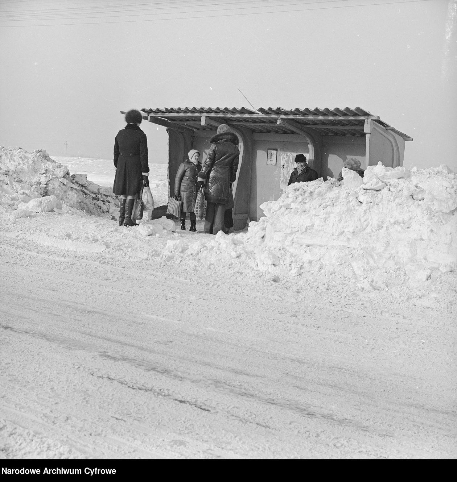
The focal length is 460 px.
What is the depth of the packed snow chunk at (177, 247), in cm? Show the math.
Opposite edges: (165, 246), (188, 247)
True size ≈ 31.2 cm
Apparent size = √((188 - 165)² + (247 - 246)²) = 23 px
Depth = focal length × true size / apparent size = 460 × 31.2 / 23 = 624.0 cm
